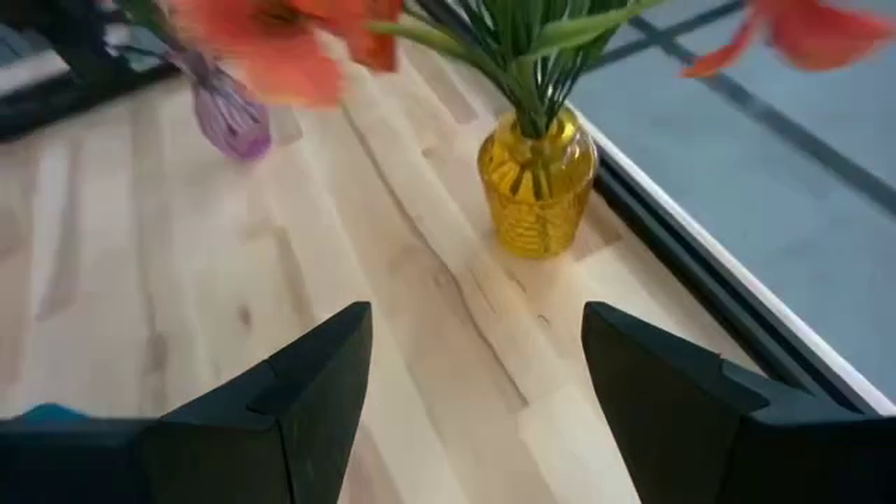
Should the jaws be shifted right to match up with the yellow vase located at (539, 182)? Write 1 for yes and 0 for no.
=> 1
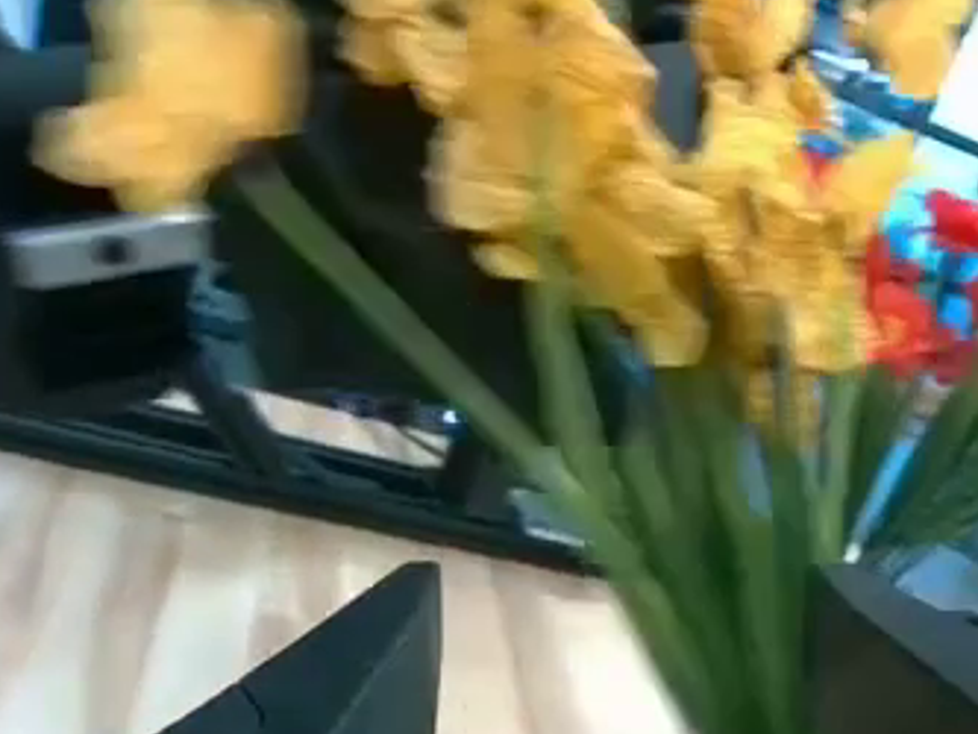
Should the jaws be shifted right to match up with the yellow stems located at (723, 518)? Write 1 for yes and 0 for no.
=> 1
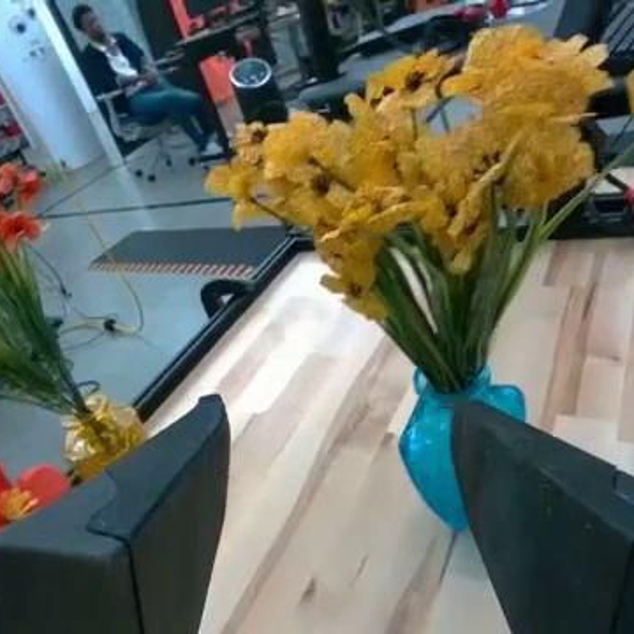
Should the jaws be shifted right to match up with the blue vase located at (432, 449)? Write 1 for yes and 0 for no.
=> 1
